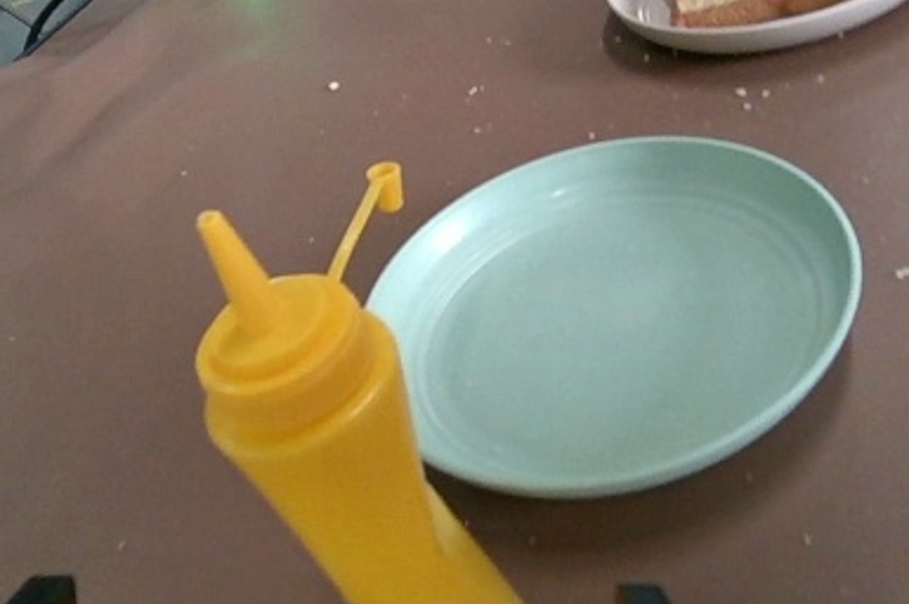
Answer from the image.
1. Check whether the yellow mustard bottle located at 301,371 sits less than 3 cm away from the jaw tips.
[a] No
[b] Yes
a
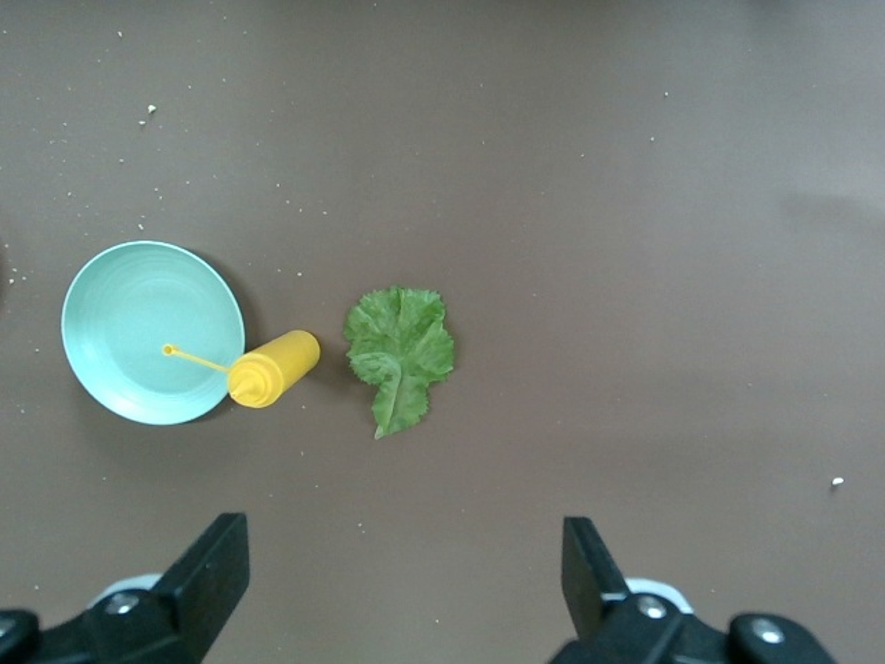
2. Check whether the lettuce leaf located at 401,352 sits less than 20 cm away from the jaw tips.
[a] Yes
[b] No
b
